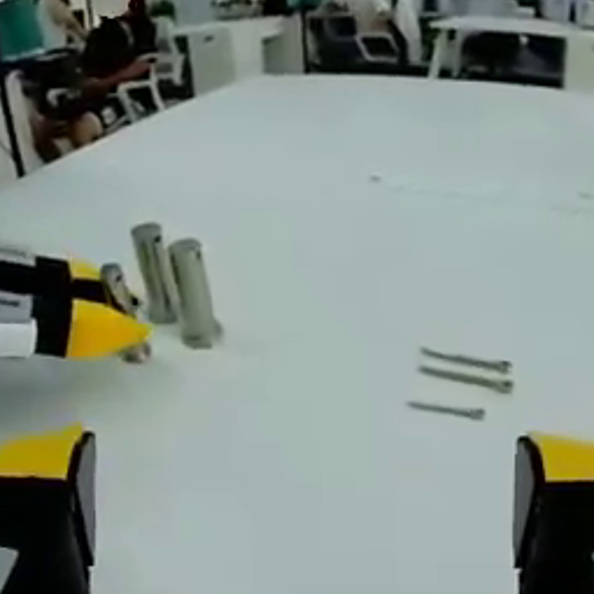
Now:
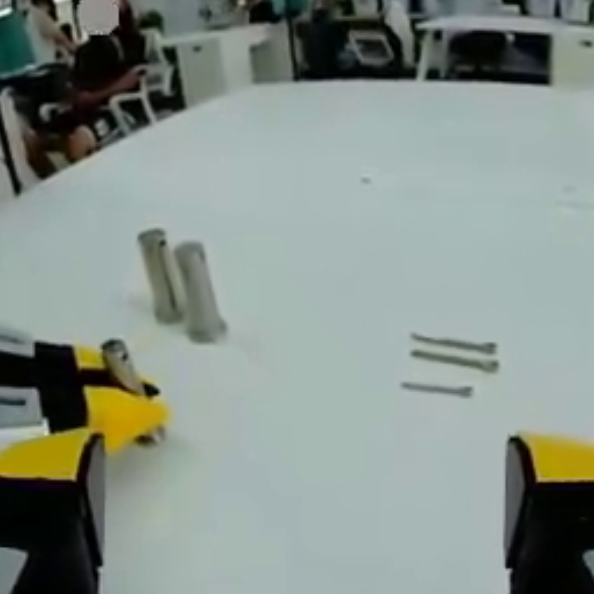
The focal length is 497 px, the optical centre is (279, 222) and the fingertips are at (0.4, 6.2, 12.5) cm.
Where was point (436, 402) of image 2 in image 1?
[445, 423]
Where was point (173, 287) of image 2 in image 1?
[167, 286]
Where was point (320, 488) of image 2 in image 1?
[316, 509]
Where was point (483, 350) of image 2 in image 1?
[496, 368]
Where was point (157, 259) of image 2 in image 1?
[150, 256]
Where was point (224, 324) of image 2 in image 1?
[220, 328]
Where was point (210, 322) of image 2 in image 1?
[205, 325]
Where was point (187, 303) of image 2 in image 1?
[181, 305]
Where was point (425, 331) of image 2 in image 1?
[435, 347]
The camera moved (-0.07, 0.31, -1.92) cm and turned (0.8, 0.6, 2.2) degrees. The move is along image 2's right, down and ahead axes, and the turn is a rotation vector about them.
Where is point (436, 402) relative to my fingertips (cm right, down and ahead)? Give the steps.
Match in image 1: (445, 423)
Lens distortion: too large to triangulate
Depth by eye ≈ 24.2 cm
Right of the camera ≈ 8.3 cm
Down from the camera ≈ 9.6 cm
From the fingertips = (right, down, depth) - fingertips = (8.3, 9.6, 24.2) - (0.4, 6.2, 12.5) = (7.9, 3.4, 11.7) cm
Between the fingers? no
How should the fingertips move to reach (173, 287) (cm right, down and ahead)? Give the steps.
Match in image 1: (167, 286)
Lens distortion: too large to triangulate
Depth by eye ≈ 33.3 cm
Right of the camera = (x - centre x) * depth / focal length = (173 - 279) * 33.3 / 497 = -7.1 cm
Down from the camera = (y - centre y) * depth / focal length = (287 - 222) * 33.3 / 497 = 4.4 cm
From the fingertips = (right, down, depth) - fingertips = (-7.1, 4.4, 33.3) - (0.4, 6.2, 12.5) = (-7.5, -1.8, 20.8) cm
Between the fingers? no
